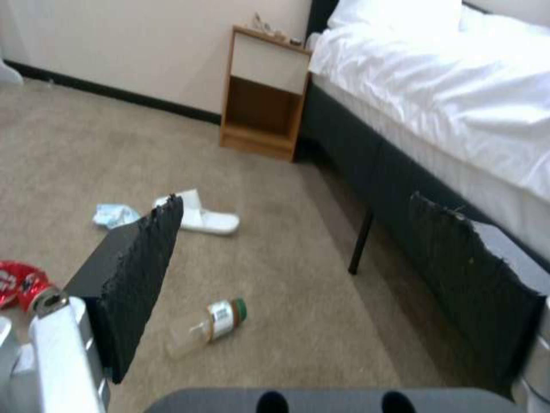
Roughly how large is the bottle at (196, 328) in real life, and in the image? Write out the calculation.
Physical size: about 16.9 cm
Endpoints: (166, 344), (244, 305)
Size in pixels = sqrt((244 - 166)^2 + (344 - 305)^2) = 87 px
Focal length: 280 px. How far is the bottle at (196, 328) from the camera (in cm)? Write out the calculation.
Distance = focal length * physical size / size in pixels = 280 * 16.9 / 87 = 54.4 cm
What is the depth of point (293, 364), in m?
0.599
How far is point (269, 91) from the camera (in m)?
1.659
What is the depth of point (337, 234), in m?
1.066
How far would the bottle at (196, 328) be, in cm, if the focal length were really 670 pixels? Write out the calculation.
Distance = focal length * physical size / size in pixels = 670 * 16.9 / 87 = 130.1 cm
